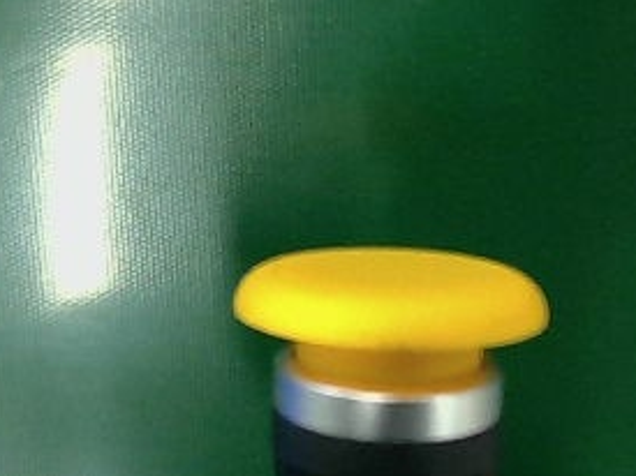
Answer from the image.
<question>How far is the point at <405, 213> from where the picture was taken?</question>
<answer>21 centimetres</answer>
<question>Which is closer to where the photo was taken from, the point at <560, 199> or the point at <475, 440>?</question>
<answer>the point at <475, 440></answer>
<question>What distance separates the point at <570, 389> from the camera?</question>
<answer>22 centimetres</answer>
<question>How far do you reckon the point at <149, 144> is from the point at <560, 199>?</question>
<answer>8 centimetres</answer>
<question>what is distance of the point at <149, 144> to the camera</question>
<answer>21 centimetres</answer>
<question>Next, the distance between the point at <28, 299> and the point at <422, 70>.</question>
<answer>9 centimetres</answer>
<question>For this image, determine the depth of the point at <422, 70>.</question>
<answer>21 centimetres</answer>
